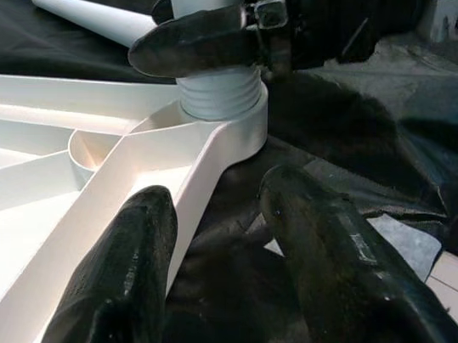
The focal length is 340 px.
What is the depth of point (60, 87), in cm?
25.9
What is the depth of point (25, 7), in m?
0.450
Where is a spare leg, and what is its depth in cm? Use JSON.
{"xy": [89, 16], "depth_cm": 35.1}
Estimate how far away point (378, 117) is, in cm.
20.0
